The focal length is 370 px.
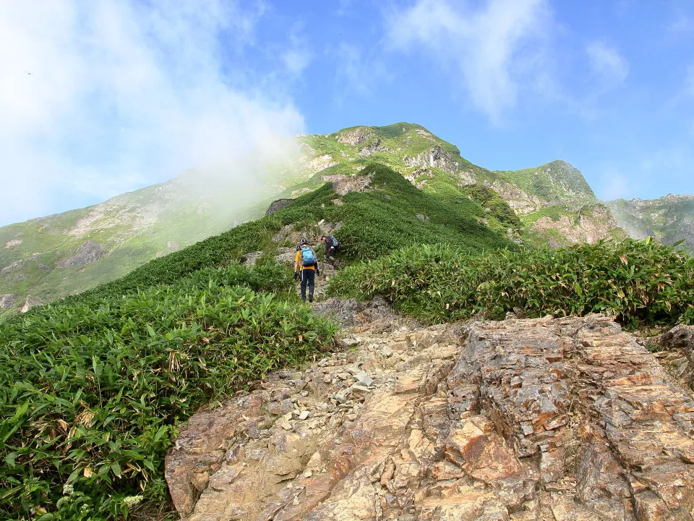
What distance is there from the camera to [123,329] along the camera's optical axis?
4980 millimetres

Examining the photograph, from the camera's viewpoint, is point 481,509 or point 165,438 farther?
point 165,438

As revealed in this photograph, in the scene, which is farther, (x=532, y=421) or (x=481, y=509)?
(x=532, y=421)

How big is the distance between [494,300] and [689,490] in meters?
4.40

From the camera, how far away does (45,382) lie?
4095 millimetres

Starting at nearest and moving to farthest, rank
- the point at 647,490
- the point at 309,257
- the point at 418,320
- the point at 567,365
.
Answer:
the point at 647,490 < the point at 567,365 < the point at 418,320 < the point at 309,257

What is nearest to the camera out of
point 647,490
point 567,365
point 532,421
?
point 647,490

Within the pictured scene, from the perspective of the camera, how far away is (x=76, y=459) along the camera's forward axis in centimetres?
344

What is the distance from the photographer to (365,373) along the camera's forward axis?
4595mm

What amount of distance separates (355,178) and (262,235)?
58.0ft

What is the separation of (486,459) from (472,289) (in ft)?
15.3

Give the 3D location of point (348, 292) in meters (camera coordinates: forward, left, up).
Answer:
(10.40, -0.04, -0.91)

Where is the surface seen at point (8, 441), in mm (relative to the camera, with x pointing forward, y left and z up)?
(3519, 3190, -1706)

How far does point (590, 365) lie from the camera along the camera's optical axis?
3354 millimetres

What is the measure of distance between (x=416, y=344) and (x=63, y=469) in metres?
4.30

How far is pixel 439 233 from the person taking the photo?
2499cm

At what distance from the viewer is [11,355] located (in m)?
5.16

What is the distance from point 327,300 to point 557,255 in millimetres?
5774

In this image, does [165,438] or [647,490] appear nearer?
[647,490]

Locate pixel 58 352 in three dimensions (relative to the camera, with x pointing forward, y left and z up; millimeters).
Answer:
(4844, 3753, -1198)

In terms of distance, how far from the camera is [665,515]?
2.04 m

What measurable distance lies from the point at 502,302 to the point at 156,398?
213 inches

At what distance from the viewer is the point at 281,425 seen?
392 cm
